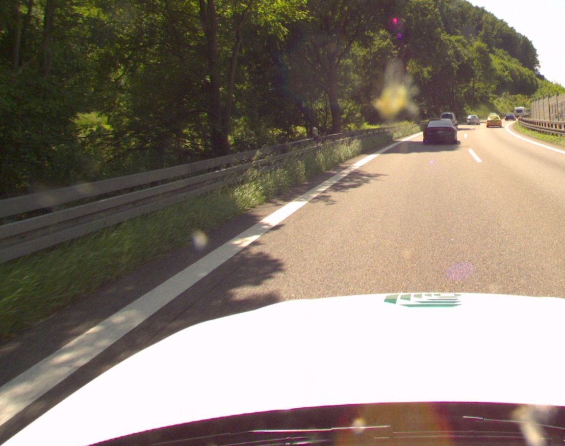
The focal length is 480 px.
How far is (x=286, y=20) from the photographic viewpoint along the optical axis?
21918 millimetres

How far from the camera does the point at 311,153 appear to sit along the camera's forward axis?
1358 cm

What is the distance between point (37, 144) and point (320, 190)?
5078mm

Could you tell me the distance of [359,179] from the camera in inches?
466

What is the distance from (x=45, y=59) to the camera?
1120 cm

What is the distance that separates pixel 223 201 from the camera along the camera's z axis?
7.92 meters

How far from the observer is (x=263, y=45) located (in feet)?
83.5

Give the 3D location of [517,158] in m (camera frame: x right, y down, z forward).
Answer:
(8.45, -2.07, 15.88)

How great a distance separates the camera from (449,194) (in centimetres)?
892

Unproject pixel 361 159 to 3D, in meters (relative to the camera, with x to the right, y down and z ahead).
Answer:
(2.88, -2.17, 17.34)

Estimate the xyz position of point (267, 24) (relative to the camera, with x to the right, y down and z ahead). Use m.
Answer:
(-0.79, -9.00, 21.96)

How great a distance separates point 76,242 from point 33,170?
4.87 m

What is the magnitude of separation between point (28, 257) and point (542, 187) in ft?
27.7

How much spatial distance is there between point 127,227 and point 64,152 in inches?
196

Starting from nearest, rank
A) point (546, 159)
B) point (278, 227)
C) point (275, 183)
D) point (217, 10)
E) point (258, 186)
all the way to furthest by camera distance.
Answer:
point (278, 227) → point (258, 186) → point (275, 183) → point (546, 159) → point (217, 10)

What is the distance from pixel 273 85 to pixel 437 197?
80.2 ft

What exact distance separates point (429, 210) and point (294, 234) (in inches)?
90.4

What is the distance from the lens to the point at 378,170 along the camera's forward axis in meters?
13.6

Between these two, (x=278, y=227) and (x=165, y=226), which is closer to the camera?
(x=165, y=226)

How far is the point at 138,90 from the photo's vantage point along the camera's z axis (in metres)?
24.1

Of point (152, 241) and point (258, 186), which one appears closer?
point (152, 241)

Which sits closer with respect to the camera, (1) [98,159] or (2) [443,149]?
(1) [98,159]

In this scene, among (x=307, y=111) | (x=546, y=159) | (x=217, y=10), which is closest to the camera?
(x=546, y=159)
